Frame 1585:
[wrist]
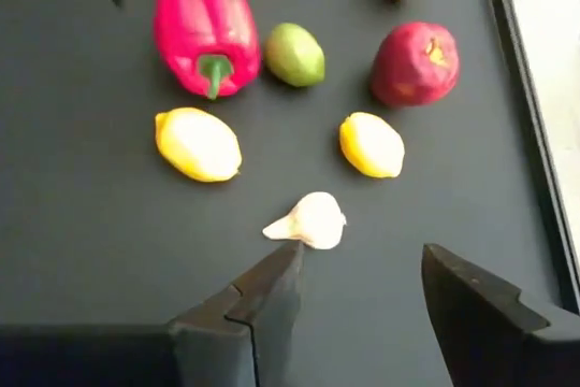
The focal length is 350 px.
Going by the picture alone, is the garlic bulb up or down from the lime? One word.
down

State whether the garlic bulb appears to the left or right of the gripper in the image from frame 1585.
left

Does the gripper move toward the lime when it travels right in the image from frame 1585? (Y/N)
N

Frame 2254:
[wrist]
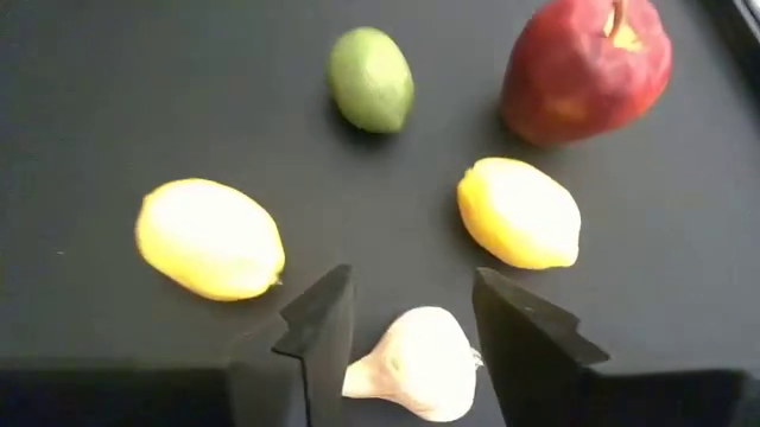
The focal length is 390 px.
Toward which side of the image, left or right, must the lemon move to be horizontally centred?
left

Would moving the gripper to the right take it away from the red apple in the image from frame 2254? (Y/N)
N

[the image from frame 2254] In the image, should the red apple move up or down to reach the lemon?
down

